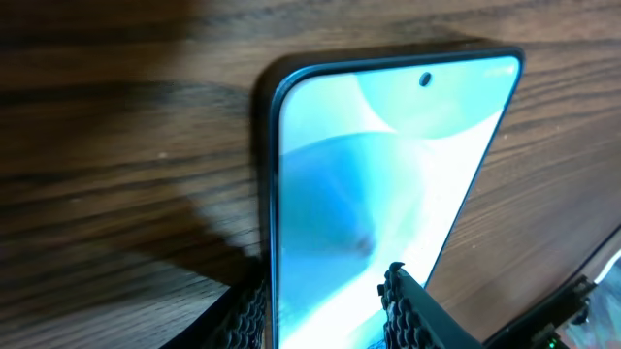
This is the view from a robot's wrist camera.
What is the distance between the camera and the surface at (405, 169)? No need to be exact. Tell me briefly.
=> Its depth is about 9 centimeters.
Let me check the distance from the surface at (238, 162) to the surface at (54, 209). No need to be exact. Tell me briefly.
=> That's roughly 3 centimeters.
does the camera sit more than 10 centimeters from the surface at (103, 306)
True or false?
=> false
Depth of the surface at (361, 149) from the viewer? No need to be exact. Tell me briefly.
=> Around 7 centimeters.
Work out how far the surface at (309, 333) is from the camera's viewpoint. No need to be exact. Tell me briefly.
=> Roughly 12 centimeters from the viewpoint.
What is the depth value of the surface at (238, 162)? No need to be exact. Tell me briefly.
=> Approximately 7 centimeters.
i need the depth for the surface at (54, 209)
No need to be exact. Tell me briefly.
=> Roughly 6 centimeters.
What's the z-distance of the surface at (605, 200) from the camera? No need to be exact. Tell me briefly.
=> The camera is 27 centimeters from the surface at (605, 200).
